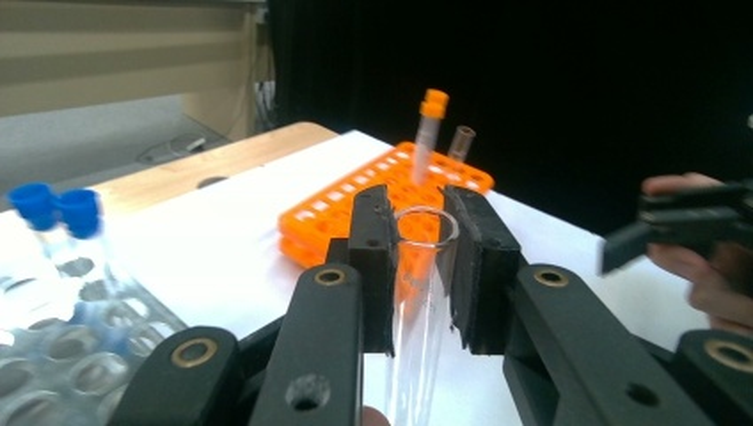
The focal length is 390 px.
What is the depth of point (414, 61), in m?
1.201
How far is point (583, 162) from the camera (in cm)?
97.3
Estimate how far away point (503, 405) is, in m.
0.268
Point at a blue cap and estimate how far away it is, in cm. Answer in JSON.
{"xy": [29, 197], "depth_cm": 17.6}
